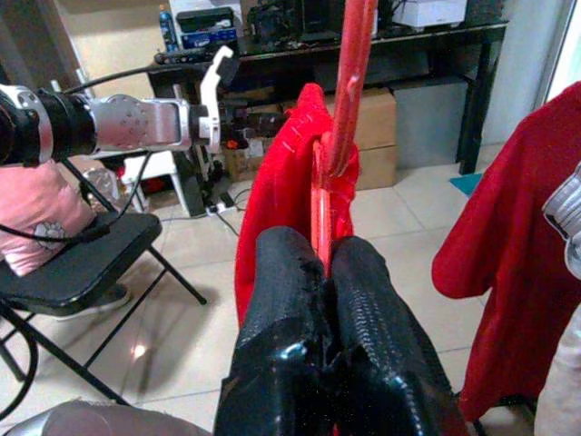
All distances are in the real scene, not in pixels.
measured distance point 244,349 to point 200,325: 122.3 centimetres.
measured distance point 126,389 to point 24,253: 47.0 centimetres.
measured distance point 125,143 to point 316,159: 33.1 centimetres.
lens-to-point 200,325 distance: 120.2 centimetres.
